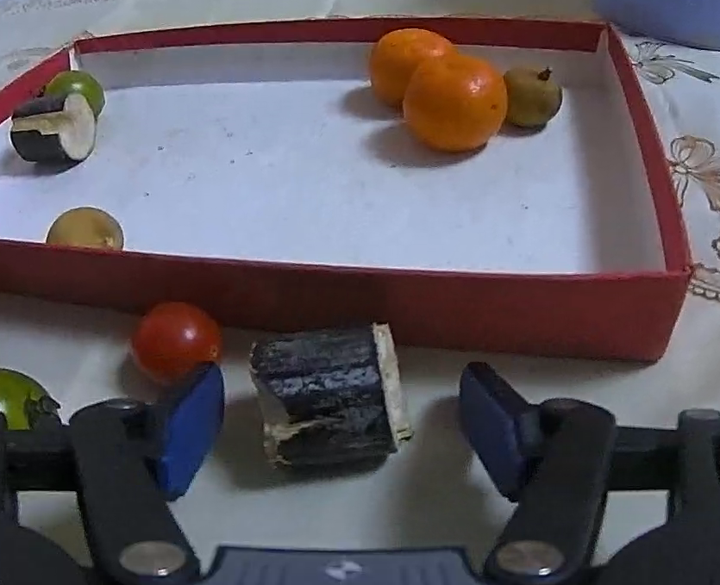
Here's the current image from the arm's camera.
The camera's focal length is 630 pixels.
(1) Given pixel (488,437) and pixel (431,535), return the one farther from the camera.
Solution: Pixel (431,535), it's more distant.
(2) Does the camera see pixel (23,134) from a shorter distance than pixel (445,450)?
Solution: no
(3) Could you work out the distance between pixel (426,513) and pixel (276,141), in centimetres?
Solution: It comes to 20 centimetres.
